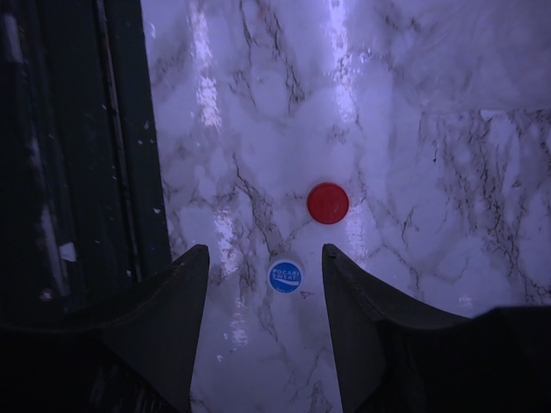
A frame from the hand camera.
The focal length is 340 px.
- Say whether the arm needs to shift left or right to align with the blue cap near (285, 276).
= right
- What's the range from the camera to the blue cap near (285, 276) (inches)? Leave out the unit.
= 10.3
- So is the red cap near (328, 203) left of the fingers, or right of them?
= right
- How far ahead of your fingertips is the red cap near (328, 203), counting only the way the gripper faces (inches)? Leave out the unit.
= 3.4
